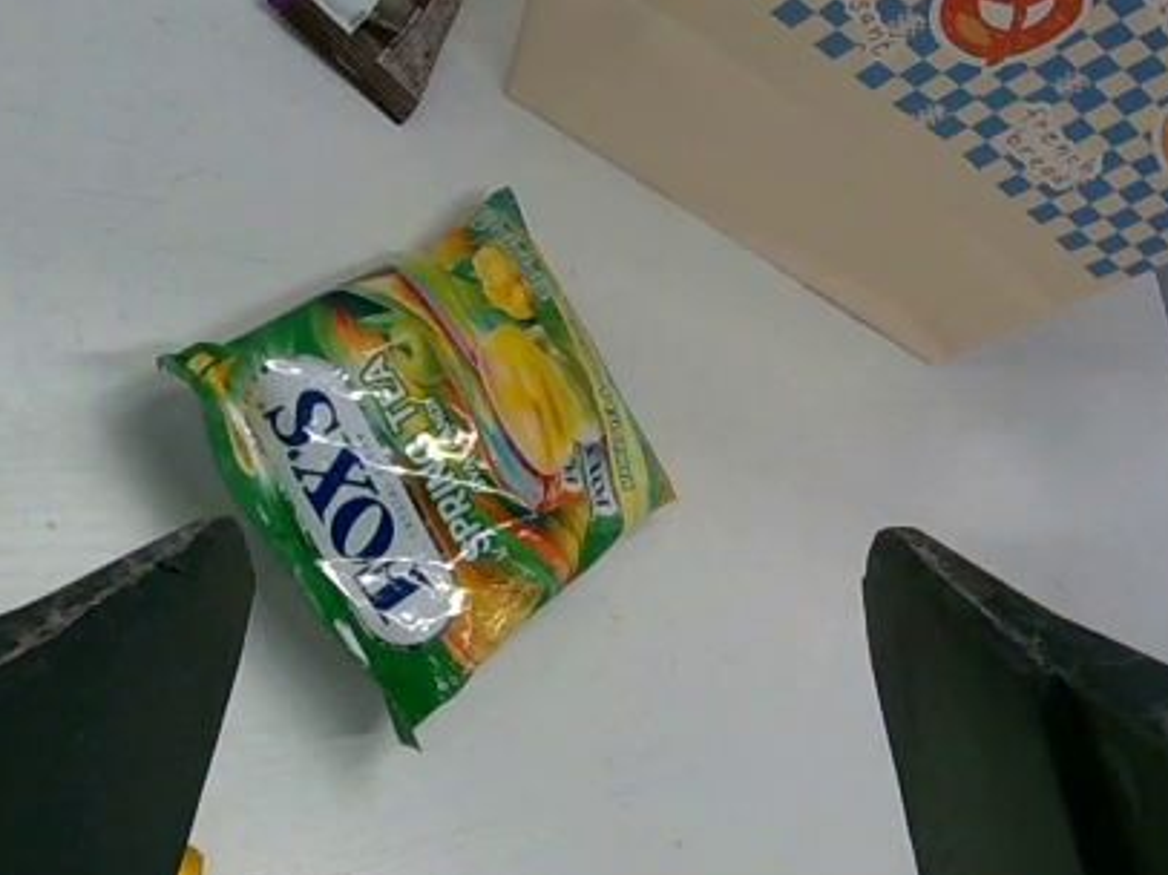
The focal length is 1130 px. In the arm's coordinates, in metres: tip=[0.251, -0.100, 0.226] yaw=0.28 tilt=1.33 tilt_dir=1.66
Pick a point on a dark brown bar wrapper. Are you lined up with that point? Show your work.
Dark brown bar wrapper: at (372, 1)
Where the gripper would land, going straight down: (82, 710)
Offset right in the image ≈ 0.049 m
Offset up in the image ≈ 0.249 m
Image right, in the arm's axes = (cos(yaw), sin(yaw)) = (cos(0.28), sin(0.28)) = (0.961, 0.276)
Image up, in the arm's axes = (-sin(yaw), cos(yaw)) = (-0.276, 0.961)
Move = offset right * image right + offset up * image up = 0.049 * (0.961, 0.276) + 0.249 * (-0.276, 0.961) = (-0.022, 0.253) m
New position = tip + move = (0.251, -0.100) + (-0.022, 0.253) = (0.229, 0.153) m
Distance to move = sqrt((-0.022)^2 + 0.253^2) = 0.254 m
Lined up (within 0.02 m)? 0.254 >= 0.02, so no
